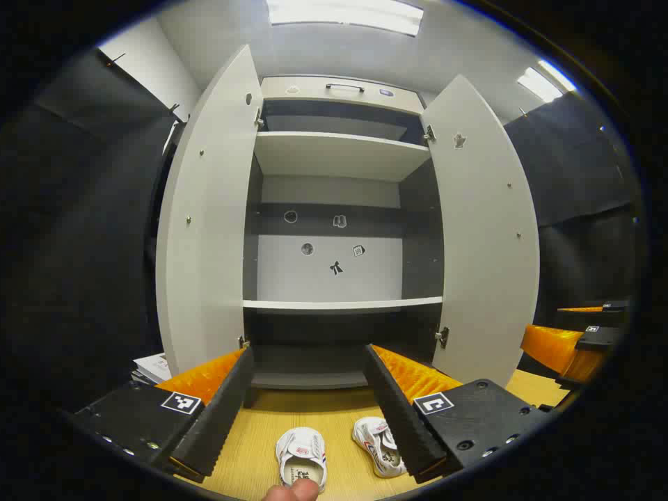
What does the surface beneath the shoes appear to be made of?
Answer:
It appears to be wood.
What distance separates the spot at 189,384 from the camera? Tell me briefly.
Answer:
Close to 3.0 in.
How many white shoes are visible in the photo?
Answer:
Two white shoes.
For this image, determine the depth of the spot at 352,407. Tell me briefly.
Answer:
Approximately 16.3 in.
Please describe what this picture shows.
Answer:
The picture shows an open white and grey cabinet with stickers on its back panel, a pair of white shoes in front of it, and black and orange gripper jaws in the foreground, with a fingertip visible at the bottom edge.
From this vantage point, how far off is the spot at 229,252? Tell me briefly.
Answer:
About 12.9 in.
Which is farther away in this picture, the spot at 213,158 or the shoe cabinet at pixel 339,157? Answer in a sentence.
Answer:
The shoe cabinet at pixel 339,157 is deeper.
